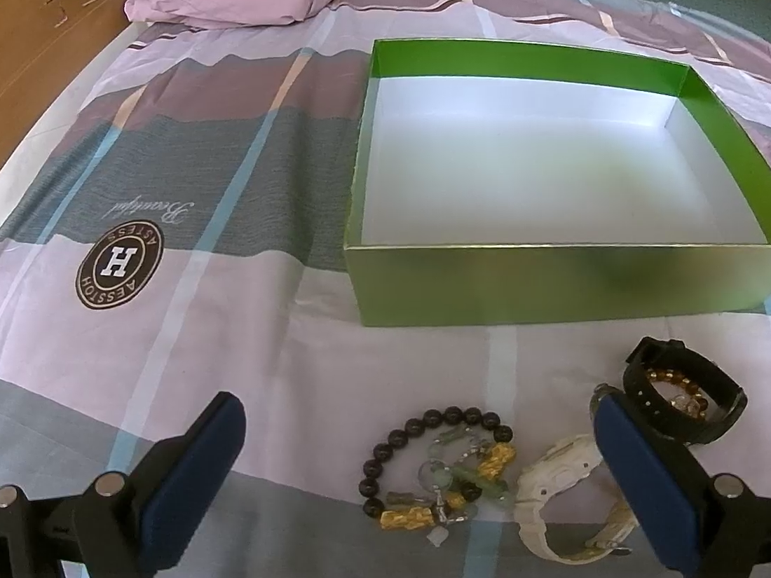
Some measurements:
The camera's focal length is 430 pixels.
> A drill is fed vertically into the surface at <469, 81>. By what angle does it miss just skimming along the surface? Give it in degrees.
5
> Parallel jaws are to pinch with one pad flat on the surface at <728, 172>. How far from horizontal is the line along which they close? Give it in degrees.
0
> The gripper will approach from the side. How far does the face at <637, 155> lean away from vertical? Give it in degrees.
89
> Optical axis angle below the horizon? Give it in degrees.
58
